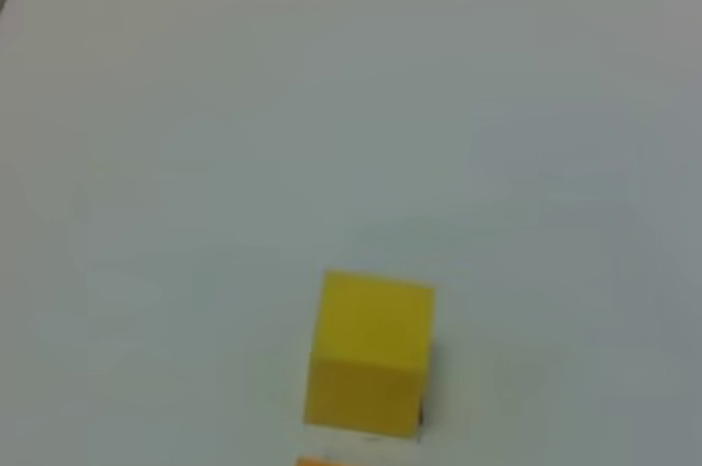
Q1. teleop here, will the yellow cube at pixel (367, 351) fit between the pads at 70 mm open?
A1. yes

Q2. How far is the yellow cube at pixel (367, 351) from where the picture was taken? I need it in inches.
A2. Looks like 16.2 in.

